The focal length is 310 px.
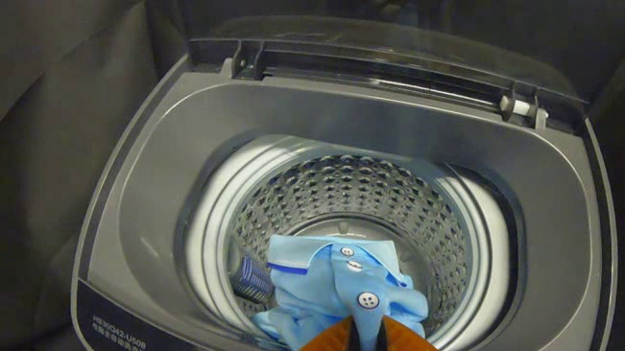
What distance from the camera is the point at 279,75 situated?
223 mm

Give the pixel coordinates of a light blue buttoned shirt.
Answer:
(330, 282)

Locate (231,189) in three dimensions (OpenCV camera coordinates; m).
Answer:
(-0.068, 0.013, 0.258)

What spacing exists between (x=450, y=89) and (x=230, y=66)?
16.1 centimetres

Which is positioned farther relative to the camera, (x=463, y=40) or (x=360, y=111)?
(x=360, y=111)

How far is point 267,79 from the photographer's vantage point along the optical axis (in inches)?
8.42

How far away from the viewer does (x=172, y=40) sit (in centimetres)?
59.2

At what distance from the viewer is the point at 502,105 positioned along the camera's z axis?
0.18 m

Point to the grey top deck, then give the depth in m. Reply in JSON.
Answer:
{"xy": [157, 215], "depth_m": 0.217}

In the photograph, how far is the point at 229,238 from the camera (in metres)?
0.25

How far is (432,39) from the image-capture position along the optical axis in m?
0.17

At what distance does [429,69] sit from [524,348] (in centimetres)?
21.2

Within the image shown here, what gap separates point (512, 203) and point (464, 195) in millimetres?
39

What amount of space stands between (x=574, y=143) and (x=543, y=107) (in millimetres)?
38

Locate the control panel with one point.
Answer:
(138,339)

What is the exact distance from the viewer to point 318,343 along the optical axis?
110 mm

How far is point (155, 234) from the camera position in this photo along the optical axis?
0.692 ft

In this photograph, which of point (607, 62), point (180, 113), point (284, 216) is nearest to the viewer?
point (607, 62)

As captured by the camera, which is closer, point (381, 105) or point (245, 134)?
point (381, 105)

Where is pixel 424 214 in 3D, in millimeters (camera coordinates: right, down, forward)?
(97, 39, 259)
